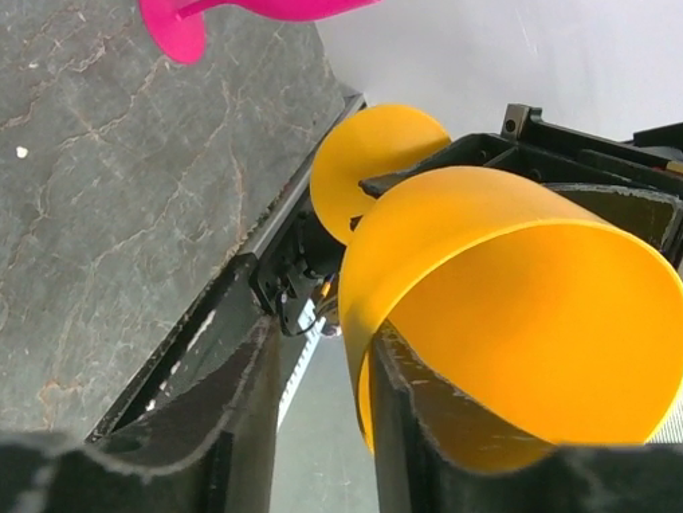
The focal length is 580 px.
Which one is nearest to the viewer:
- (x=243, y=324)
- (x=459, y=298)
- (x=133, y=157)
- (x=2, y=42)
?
(x=459, y=298)

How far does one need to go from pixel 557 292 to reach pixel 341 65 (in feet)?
2.143

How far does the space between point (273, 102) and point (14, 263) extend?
333mm

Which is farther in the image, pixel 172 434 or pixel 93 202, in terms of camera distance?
pixel 93 202

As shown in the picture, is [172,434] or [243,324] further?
[243,324]

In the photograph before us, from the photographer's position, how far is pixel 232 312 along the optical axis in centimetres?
47.1

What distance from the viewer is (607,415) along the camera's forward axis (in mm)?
156

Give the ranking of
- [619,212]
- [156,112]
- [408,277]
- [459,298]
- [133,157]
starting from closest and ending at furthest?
1. [408,277]
2. [459,298]
3. [619,212]
4. [133,157]
5. [156,112]

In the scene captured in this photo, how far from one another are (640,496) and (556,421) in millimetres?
143

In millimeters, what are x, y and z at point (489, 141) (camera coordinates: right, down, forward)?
(68, -53, 271)

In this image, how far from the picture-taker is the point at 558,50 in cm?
70.0

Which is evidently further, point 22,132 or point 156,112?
point 156,112

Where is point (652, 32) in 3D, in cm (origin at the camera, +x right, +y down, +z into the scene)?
(35.6, -25.6, 66.5)

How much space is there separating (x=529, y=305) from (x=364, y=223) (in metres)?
0.061

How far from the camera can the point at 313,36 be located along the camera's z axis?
69.3 cm

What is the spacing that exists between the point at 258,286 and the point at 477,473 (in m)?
0.465

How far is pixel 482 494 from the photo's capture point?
0.046 meters

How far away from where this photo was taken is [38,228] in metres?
0.322

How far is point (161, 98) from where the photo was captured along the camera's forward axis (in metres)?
0.432

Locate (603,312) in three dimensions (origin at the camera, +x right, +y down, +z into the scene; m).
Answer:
(0.073, 0.016, 0.164)

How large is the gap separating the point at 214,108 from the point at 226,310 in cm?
17.2

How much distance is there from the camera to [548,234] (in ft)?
0.573

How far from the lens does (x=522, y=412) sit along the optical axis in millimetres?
170
